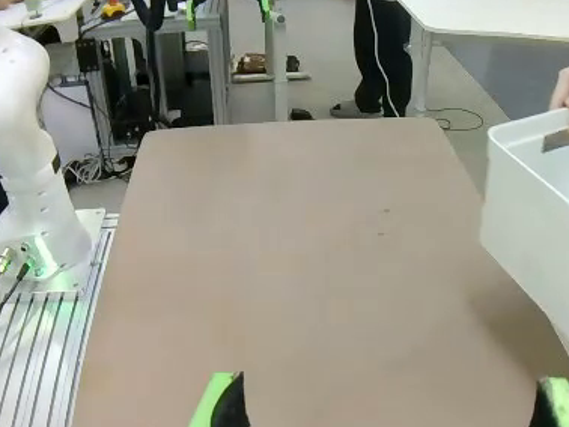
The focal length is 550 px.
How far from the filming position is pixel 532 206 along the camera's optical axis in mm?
495

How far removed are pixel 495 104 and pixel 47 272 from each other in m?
3.011

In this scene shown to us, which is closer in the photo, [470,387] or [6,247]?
[470,387]

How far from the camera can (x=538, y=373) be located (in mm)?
579

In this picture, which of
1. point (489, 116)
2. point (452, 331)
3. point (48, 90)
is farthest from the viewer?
point (489, 116)

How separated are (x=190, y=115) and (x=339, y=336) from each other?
2.112 m

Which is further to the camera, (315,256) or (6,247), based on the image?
(6,247)

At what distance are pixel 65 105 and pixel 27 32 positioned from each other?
41.7cm

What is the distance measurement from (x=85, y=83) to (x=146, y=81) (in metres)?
0.470

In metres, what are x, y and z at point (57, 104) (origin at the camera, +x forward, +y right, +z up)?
(2.394, -1.084, 0.512)

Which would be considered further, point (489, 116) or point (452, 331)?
point (489, 116)

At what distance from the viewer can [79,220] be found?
100.4 cm

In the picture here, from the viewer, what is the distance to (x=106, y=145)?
249.8 cm

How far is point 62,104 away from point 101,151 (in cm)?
29.7

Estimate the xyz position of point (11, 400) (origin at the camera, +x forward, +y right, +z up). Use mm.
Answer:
(738, -432, -284)

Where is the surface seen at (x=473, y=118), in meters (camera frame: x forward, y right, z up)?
(3.011, 1.100, 0.569)

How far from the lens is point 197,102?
8.756 feet

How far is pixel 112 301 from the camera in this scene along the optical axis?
0.711 meters

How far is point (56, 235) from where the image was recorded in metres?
0.927

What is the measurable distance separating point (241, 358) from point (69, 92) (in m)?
2.160

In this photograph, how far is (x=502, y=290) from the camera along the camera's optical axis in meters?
0.696

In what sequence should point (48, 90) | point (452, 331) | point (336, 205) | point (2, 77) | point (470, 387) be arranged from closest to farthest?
point (470, 387) < point (452, 331) < point (2, 77) < point (336, 205) < point (48, 90)

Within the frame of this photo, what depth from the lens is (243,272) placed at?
0.748 metres
